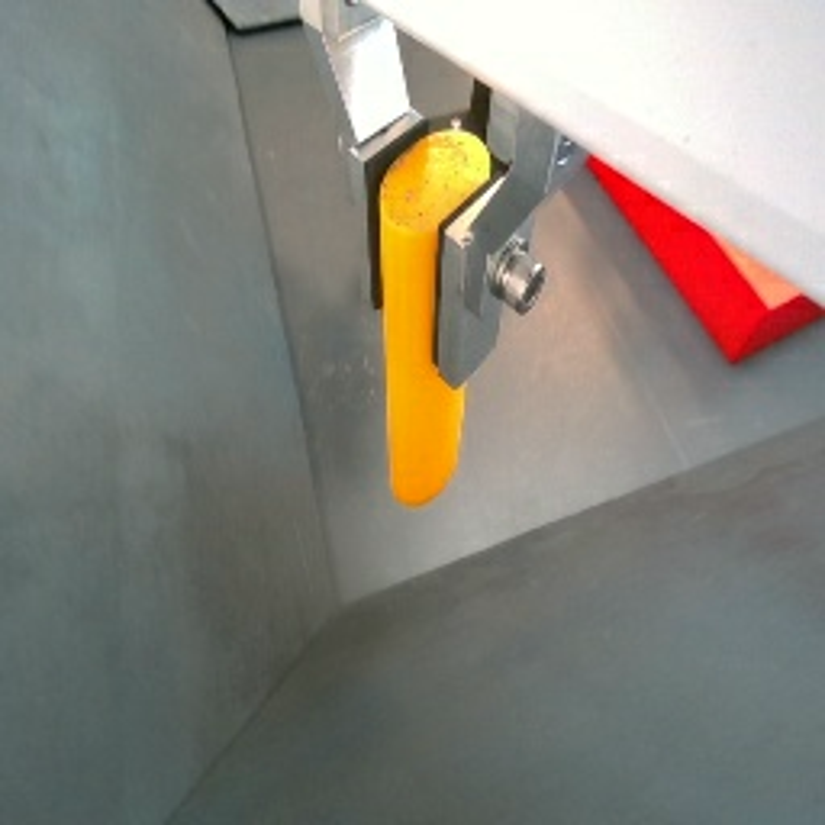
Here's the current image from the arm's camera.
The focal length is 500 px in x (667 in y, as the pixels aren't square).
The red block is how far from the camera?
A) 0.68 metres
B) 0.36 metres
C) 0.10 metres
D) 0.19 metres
B) 0.36 metres
